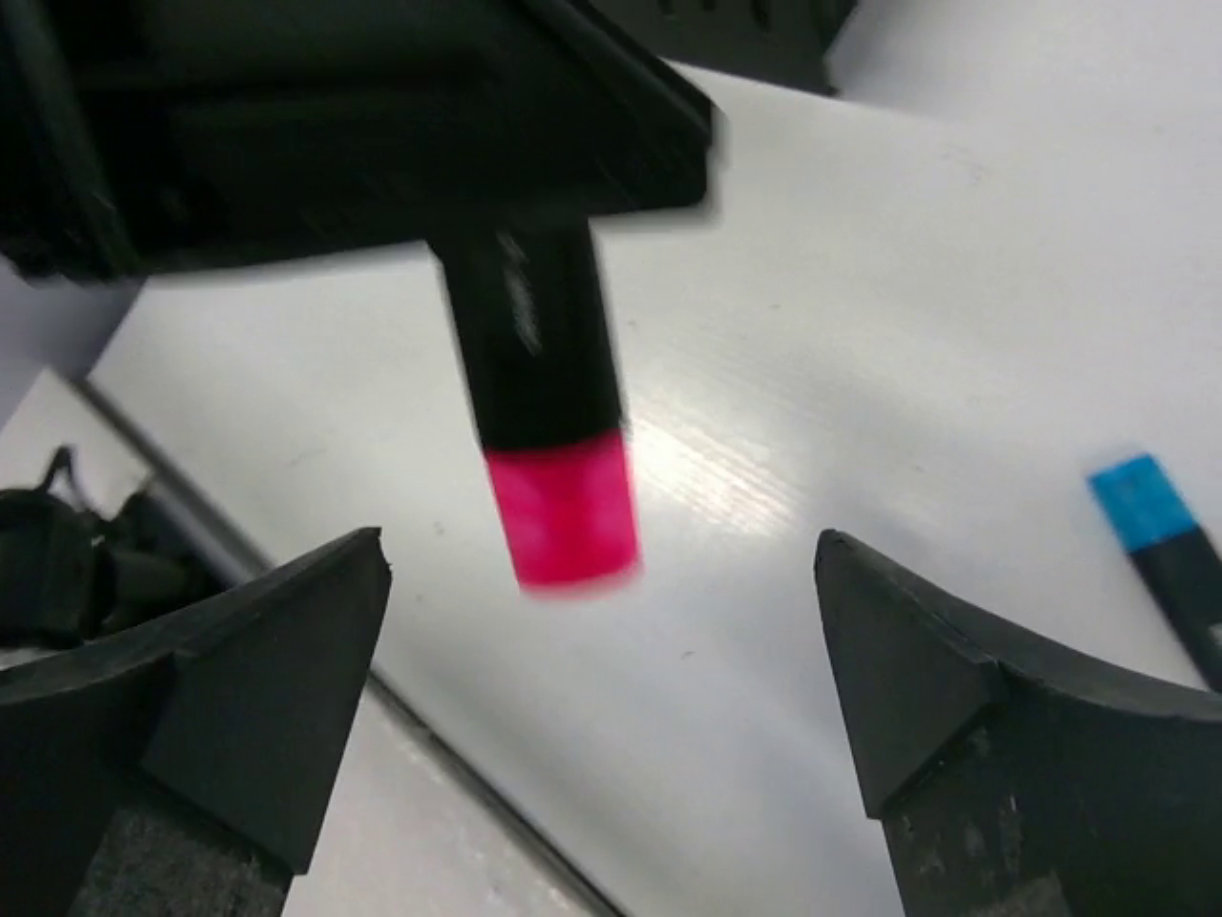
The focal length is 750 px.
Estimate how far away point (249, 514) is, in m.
0.496
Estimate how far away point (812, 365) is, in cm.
36.7
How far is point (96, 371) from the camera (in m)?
0.613
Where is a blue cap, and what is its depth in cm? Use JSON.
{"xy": [1148, 514], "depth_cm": 28.2}
